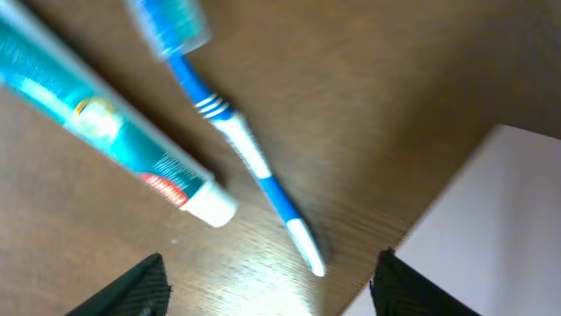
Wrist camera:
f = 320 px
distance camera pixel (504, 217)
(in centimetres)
16.7 centimetres
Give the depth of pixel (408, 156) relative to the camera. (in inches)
7.6 inches
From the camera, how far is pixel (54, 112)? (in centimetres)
12.9 centimetres
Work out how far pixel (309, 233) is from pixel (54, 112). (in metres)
0.140 metres
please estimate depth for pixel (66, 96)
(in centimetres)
12.7 centimetres
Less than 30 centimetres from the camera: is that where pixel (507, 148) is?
Yes
